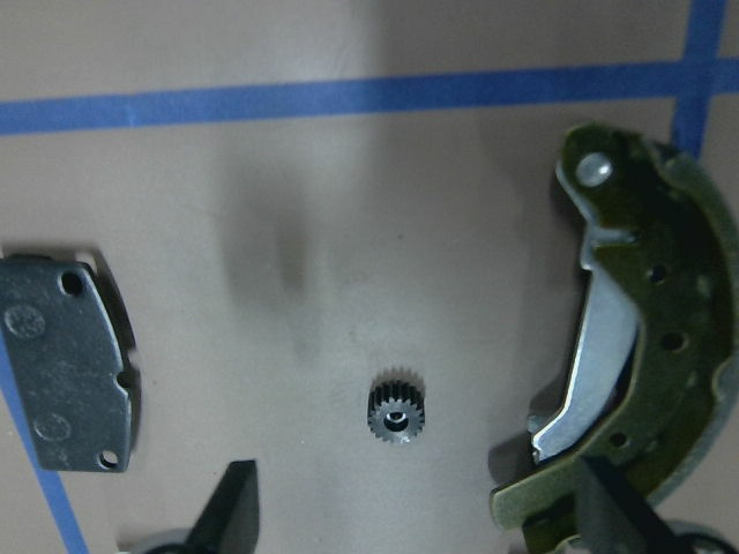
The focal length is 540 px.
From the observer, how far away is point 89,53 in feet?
0.518

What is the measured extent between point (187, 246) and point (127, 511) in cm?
13.1

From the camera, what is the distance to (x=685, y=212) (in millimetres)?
150

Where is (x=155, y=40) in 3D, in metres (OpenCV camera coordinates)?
(-0.063, -0.070, 0.156)

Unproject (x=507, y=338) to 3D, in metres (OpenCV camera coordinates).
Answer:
(0.049, 0.022, 0.194)

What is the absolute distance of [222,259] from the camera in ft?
0.603

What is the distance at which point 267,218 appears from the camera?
17.8 cm

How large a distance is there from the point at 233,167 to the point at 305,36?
0.046m

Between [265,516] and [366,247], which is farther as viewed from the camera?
[265,516]

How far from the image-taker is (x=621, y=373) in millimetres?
185

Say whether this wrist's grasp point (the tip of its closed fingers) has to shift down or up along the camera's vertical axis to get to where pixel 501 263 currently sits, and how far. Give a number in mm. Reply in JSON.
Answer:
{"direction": "up", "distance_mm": 63}

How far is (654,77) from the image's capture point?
15.8 cm

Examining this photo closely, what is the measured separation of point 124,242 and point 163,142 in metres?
0.038

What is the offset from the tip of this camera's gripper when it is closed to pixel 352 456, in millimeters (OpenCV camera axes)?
(-21, 15, 58)

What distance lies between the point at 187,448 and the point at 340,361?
0.249 feet

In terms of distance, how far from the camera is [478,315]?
191mm

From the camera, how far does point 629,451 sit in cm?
19.4

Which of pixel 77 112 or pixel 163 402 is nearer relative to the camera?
pixel 77 112

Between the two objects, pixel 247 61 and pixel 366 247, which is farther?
pixel 366 247

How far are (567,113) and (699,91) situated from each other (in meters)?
0.039

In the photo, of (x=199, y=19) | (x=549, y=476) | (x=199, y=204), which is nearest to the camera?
(x=199, y=19)

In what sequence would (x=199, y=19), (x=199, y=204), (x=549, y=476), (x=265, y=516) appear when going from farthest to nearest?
(x=265, y=516), (x=549, y=476), (x=199, y=204), (x=199, y=19)

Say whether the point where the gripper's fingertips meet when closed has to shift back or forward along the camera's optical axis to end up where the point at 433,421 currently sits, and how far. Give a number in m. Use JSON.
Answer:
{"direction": "forward", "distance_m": 0.050}

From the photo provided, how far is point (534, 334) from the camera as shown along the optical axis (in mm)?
193

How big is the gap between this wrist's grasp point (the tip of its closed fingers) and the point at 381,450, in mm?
58

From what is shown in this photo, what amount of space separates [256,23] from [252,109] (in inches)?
0.94

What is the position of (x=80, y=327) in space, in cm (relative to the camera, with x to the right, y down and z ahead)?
(-10.1, 1.7, 18.5)
